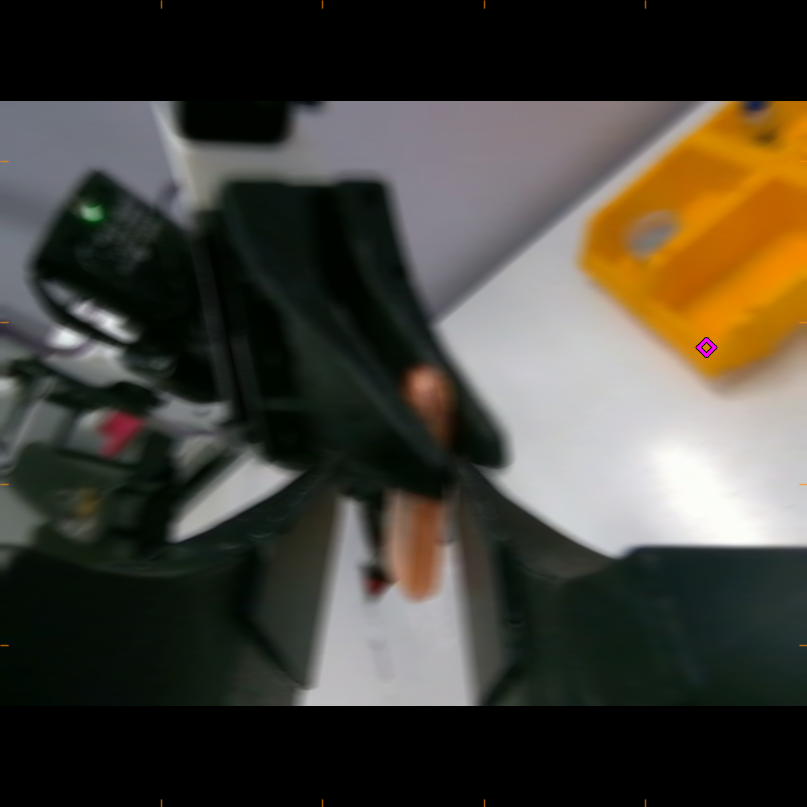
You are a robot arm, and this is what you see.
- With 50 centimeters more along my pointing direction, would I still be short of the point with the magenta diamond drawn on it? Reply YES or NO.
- NO
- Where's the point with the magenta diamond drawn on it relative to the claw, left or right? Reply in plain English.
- It's right for the point with the magenta diamond drawn on it.
